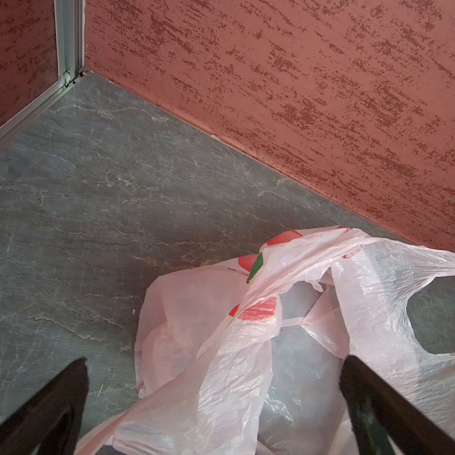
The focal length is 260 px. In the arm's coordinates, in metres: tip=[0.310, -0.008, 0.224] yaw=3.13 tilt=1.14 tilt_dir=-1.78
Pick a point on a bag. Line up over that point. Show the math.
Bag: pixel (241, 348)
Going straight down, the gripper lands at: (128, 409)
Error right in the picture ≈ 0.072 m
Error up in the picture ≈ 0.035 m
Picture right, in the arm's axes = (cos(yaw), sin(yaw)) = (cos(3.13), sin(3.13)) = (-1.000, 0.012)
Picture up, in the arm's axes = (-sin(yaw), cos(yaw)) = (-0.012, -1.000)
Move = error right × picture right + error up × picture up = 0.072 × (-1.000, 0.012) + 0.035 × (-0.012, -1.000) = (-0.072, -0.034) m
Goal = tip + move = (0.310, -0.008) + (-0.072, -0.034) = (0.238, -0.042) m
Length of the move = √((-0.072)² + (-0.034)²) = 0.080 m
Lined up before the move (within 0.02 m)? 0.080 ≥ 0.02, so no
